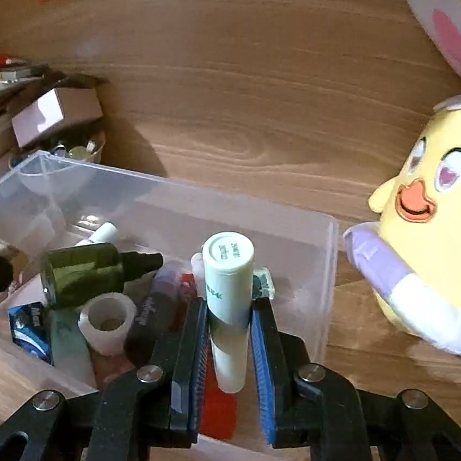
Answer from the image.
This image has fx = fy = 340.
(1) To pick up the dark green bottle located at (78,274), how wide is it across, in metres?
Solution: 0.034 metres.
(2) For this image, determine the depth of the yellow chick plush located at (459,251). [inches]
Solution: 6.2 inches.
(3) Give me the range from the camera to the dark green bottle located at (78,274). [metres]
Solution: 0.206 metres.
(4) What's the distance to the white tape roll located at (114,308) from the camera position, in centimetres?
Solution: 20.8 centimetres.
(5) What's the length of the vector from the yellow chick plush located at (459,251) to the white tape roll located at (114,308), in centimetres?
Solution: 21.6 centimetres.
